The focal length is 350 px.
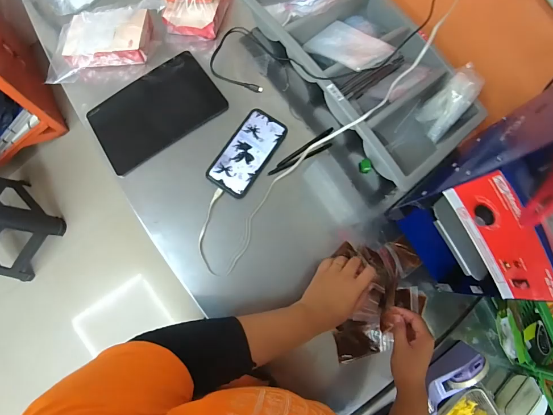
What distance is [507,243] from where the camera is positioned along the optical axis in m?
0.375

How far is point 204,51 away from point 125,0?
24.9 cm

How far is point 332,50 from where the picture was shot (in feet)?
1.972

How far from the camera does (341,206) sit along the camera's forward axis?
1.868 meters

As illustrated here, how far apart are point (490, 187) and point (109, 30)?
69.8 cm

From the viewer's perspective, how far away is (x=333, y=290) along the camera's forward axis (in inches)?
20.42

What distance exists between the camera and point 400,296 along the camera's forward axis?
0.621 metres

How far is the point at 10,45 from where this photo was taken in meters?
1.111

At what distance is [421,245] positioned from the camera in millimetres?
606

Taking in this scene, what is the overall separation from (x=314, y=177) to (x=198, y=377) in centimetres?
119.5

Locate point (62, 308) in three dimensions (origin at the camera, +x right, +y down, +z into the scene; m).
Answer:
(-1.082, 0.541, 1.493)

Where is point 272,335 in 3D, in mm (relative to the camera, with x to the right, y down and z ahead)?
(-3, 179, 464)

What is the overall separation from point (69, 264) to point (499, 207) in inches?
65.66

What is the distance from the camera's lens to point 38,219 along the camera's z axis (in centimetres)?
117.6

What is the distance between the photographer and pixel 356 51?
57.8 cm

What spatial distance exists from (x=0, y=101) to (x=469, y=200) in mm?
1703

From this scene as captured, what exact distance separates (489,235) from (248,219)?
0.399 metres

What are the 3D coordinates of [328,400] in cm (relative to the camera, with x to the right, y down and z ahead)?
(11.1, 38.4, 61.4)
